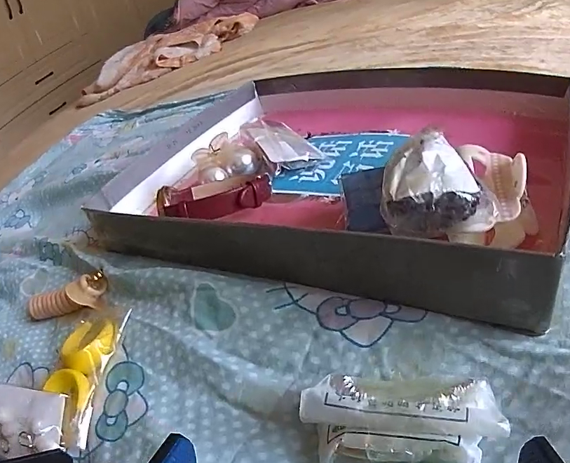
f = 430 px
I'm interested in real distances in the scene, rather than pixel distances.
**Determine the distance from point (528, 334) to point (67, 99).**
259.0 centimetres

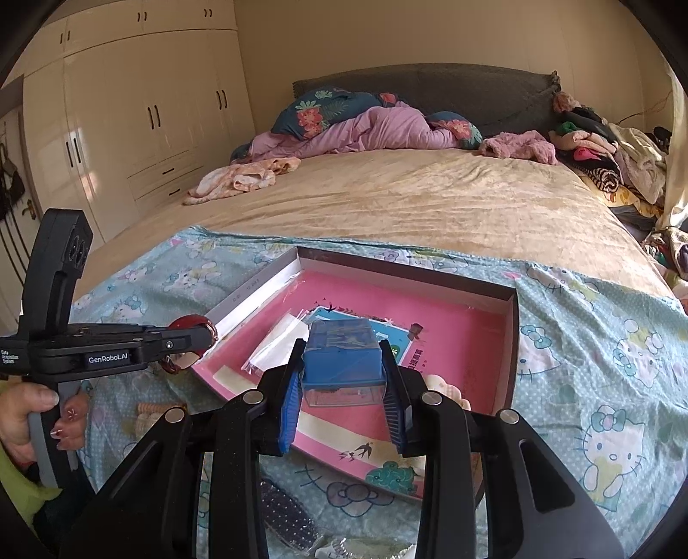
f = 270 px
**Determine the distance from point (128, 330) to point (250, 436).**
19.2 centimetres

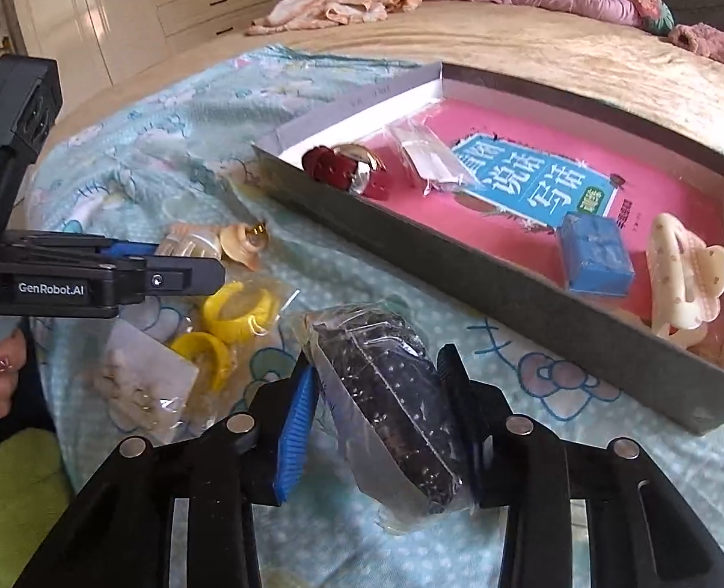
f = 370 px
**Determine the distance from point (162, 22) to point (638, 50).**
222.4 centimetres

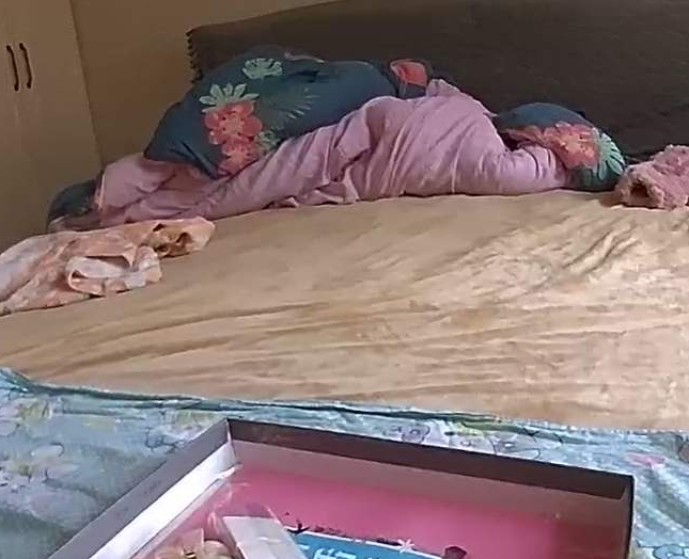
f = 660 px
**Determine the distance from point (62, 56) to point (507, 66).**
201.2 centimetres

